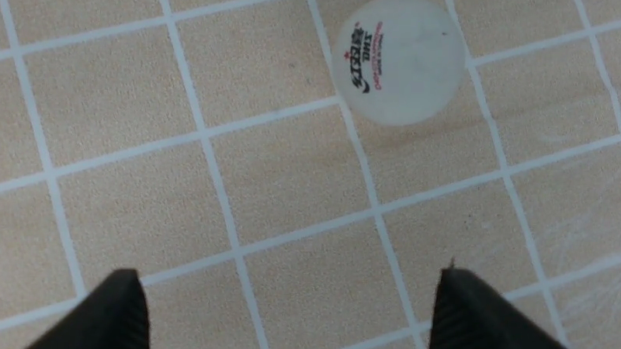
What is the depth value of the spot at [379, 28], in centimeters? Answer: 20 centimeters
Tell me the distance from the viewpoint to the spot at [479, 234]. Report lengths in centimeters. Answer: 23 centimeters
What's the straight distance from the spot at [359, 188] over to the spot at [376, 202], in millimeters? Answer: 7 millimeters
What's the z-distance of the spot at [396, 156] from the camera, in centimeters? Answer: 23 centimeters
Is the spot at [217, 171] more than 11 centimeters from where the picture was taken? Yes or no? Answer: Yes
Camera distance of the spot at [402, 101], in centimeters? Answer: 20 centimeters
